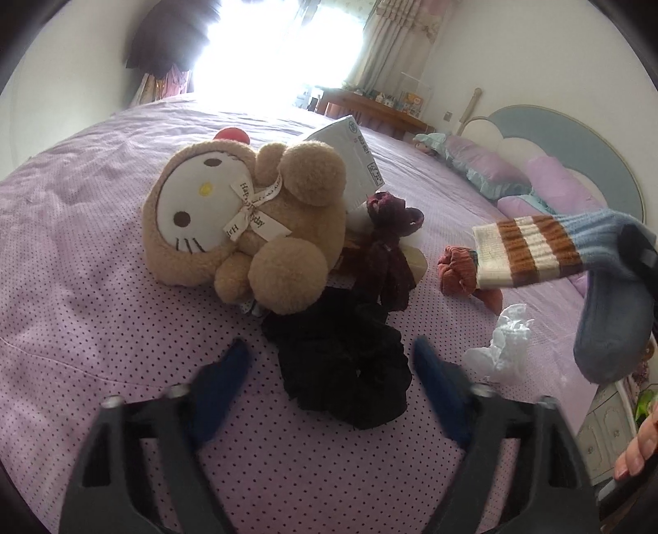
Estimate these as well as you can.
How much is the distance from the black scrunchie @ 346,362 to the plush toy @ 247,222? Approx. 7.8 centimeters
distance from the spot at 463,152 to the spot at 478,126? Approx. 65.6 centimeters
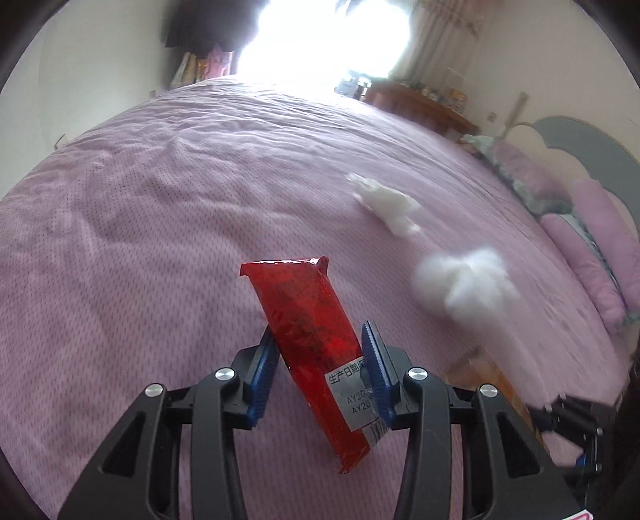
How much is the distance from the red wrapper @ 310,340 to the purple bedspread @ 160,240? Approx. 12.5 centimeters
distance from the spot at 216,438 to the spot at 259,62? Approx. 267.3 centimeters
